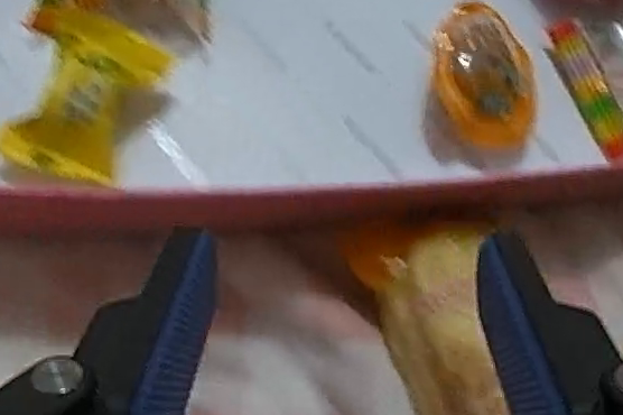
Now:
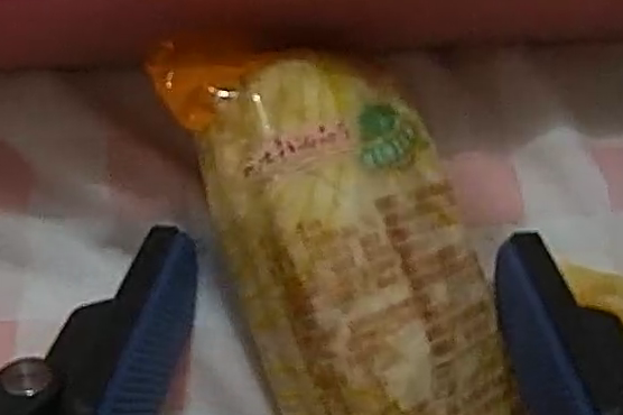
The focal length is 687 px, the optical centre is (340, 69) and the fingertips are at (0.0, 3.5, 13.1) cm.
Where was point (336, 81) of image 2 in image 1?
[469, 245]
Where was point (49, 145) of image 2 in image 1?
[261, 289]
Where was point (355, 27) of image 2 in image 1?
[487, 202]
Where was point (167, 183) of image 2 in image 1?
[353, 321]
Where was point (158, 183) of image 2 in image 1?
[347, 321]
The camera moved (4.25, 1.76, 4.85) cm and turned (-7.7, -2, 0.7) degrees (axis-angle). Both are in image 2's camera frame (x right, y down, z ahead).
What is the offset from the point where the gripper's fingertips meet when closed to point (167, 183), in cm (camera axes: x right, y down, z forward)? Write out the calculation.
In image 1: (353, 321)
Lens distortion: small
Corrected for the turn = (353, 321) rotated by (7.7, 2, -0.7) degrees = (378, 221)
Disparity in x = 378 − 167 = 211 px
Pixels from centre = 378 − 340 = 38 px
Depth = (focal length × move right − pixels from centre × move ahead) / disparity = (687 × 4.25 − 38 × 4.85) / 211 = (2919.75 − 184.3) / 211 = 2735.45 / 211 = 13.0 cm
Right of the camera = (x − centre x) × depth / focal length = (167 − 340) × 13.0 / 687 = -3.3 cm
Down from the camera = (y − centre y) × depth / focal length = (183 − 69) × 13.0 / 687 = 2.2 cm
From the fingertips = (right, down, depth) − fingertips = (-3.3, 2.2, 13.0) − (0.0, 3.5, 13.1) = (-3.3, -1.3, -0.1) cm
Between the fingers? maybe
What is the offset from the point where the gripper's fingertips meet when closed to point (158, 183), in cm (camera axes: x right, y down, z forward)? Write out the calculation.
In image 1: (347, 321)
Lens distortion: small
Corrected for the turn = (347, 321) rotated by (7.7, 2, -0.7) degrees = (373, 221)
Disparity in x = 373 − 158 = 215 px
Pixels from centre = 373 − 340 = 33 px
Depth = (focal length × move right − pixels from centre × move ahead) / disparity = (687 × 4.25 − 33 × 4.85) / 215 = (2919.75 − 160.05) / 215 = 2759.7 / 215 = 12.8 cm
Right of the camera = (x − centre x) × depth / focal length = (158 − 340) × 12.8 / 687 = -3.4 cm
Down from the camera = (y − centre y) × depth / focal length = (183 − 69) × 12.8 / 687 = 2.1 cm
From the fingertips = (right, down, depth) − fingertips = (-3.4, 2.1, 12.8) − (0.0, 3.5, 13.1) = (-3.4, -1.4, -0.3) cm
Between the fingers? maybe
